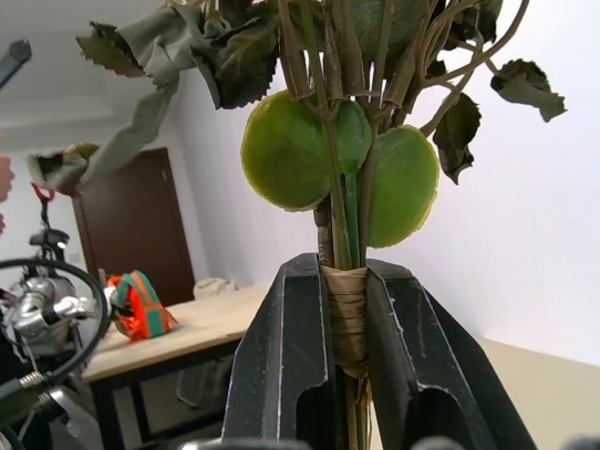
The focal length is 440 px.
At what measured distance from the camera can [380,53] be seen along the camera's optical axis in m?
0.09

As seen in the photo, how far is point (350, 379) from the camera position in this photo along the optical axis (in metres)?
0.09

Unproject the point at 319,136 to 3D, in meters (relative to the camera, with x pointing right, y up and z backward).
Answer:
(0.004, 0.018, -0.089)

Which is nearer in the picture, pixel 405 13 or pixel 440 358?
pixel 440 358

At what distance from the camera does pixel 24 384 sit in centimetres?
21.5

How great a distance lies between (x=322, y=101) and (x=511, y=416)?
0.06 meters

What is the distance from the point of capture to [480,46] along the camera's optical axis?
0.11 meters

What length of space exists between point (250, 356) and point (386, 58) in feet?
0.22

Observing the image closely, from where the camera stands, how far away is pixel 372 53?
0.295ft

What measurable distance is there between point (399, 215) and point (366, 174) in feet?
0.04

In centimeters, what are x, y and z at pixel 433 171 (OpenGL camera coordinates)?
(3.0, 1.2, -9.9)

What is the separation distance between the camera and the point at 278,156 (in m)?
0.09

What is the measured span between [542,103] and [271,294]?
8.6 centimetres

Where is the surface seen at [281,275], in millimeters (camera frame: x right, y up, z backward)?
(-4, -10, -87)

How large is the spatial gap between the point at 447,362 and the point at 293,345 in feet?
0.07

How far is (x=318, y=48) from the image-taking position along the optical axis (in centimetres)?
8.9

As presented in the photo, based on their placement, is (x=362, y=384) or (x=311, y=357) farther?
(x=362, y=384)

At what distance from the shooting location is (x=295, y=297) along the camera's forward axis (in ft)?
0.25

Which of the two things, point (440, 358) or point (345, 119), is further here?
point (345, 119)

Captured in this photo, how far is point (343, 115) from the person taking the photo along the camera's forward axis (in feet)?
0.29

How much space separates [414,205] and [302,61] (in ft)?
0.13
